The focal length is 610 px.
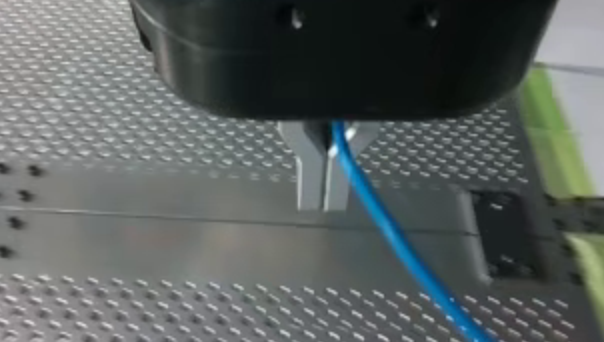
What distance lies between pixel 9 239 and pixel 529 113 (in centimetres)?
55.0

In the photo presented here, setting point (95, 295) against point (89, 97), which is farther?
point (89, 97)

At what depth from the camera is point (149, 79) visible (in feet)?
2.182

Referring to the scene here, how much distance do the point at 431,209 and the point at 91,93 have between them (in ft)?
1.220

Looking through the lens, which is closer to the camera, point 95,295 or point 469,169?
point 95,295

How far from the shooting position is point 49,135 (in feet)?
1.954

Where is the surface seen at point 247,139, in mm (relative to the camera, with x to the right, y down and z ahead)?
(-56, -33, 621)

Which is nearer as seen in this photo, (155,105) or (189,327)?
(189,327)

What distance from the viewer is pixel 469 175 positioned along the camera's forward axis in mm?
622

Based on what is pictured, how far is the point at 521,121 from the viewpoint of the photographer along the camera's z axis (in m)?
0.683

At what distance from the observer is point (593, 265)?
0.566m

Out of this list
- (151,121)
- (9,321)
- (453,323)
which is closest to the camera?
(9,321)

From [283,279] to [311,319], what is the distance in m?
0.043

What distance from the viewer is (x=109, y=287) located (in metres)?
0.496

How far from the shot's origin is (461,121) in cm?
67.3

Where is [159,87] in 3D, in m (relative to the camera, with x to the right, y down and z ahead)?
(-0.156, -0.092, 0.657)

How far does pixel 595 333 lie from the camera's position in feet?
1.707

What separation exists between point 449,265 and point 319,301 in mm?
125

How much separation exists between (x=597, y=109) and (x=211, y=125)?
0.441 m

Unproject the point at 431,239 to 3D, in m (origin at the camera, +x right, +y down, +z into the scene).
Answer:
(0.118, 0.063, 0.565)

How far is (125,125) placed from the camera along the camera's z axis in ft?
2.022

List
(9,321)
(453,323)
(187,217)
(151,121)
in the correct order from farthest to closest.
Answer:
(151,121)
(187,217)
(453,323)
(9,321)

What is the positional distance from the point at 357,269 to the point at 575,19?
1.728 ft
